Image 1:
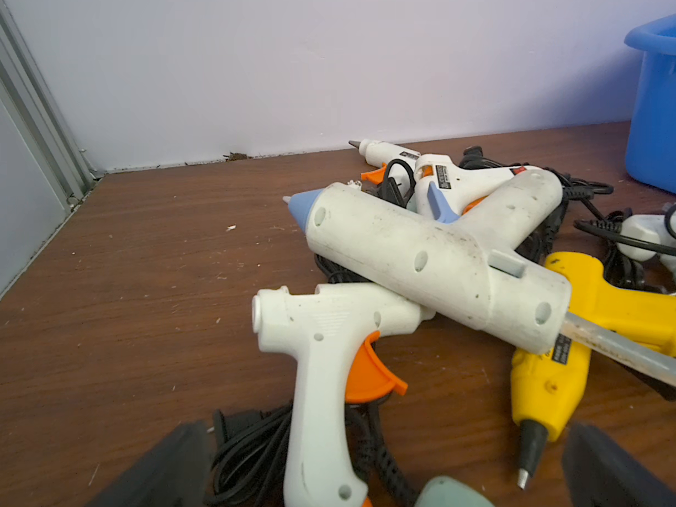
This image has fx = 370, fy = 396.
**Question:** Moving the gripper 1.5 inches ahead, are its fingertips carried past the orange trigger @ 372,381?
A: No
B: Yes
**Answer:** A

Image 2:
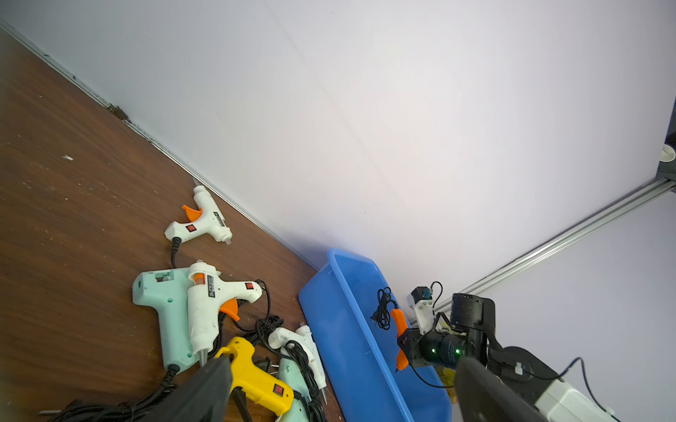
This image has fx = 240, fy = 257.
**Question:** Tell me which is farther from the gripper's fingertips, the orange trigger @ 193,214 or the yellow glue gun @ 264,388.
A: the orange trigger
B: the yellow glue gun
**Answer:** A

